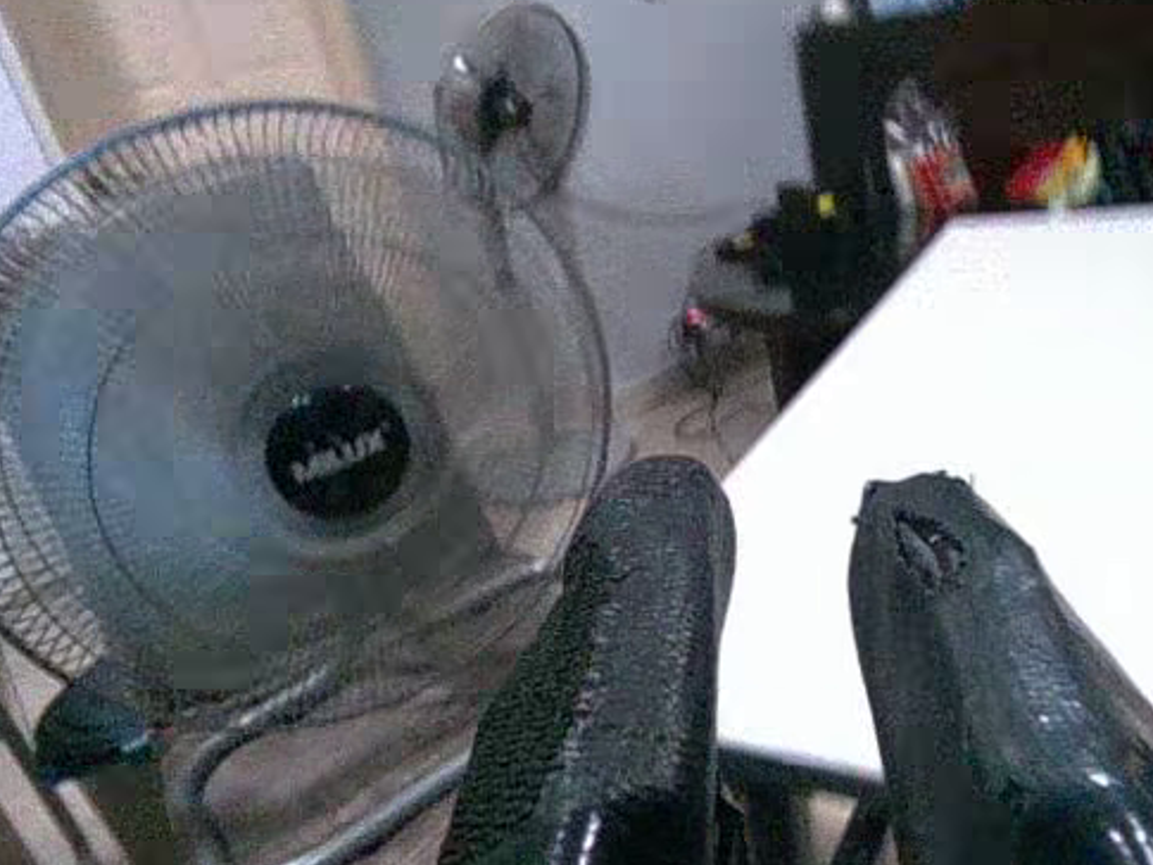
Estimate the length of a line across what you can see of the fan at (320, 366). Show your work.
Actual size ~ 39.9 cm
Edge pixels: (29, 655), (482, 207)
Size in pixels = sqrt((482 - 29)**2 + (655 - 207)**2) = 637 px
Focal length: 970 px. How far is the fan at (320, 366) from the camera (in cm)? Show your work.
Distance = focal length * actual size / size in pixels = 970 * 39.9 / 637 = 60.8 cm
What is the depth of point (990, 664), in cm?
6.5
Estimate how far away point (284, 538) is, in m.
0.627
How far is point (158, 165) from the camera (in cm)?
59.1
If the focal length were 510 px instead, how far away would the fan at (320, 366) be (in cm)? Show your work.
Distance = focal length * actual size / size in pixels = 510 * 39.9 / 637 = 31.9 cm
